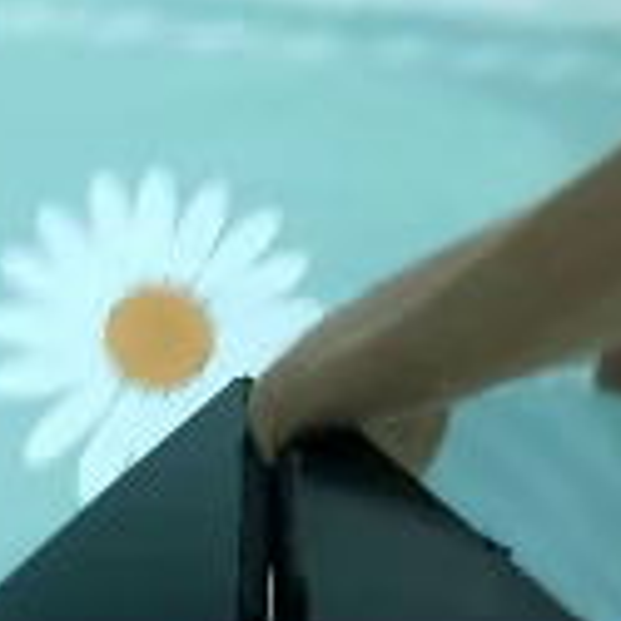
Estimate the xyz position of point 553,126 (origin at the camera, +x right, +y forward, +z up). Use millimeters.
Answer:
(95, 466, 72)

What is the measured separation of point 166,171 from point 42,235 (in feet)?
0.160

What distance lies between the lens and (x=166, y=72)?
418 mm

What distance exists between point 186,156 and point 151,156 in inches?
0.49

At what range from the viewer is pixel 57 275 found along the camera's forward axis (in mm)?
401

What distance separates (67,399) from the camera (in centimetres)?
40.0

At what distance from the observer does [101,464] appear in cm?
40.3

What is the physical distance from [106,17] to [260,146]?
71mm

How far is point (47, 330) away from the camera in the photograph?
1.309ft

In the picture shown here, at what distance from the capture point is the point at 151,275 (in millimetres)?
411

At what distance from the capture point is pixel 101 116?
1.343 feet

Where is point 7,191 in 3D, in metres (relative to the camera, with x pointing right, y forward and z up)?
(-0.102, 0.397, 0.040)

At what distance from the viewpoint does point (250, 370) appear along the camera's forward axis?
42.3 centimetres

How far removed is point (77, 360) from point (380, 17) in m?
0.171

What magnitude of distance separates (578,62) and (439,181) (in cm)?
8.0

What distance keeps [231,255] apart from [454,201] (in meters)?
0.090

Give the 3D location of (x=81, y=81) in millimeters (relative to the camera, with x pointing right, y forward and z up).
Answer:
(-79, 408, 79)

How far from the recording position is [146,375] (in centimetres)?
40.9
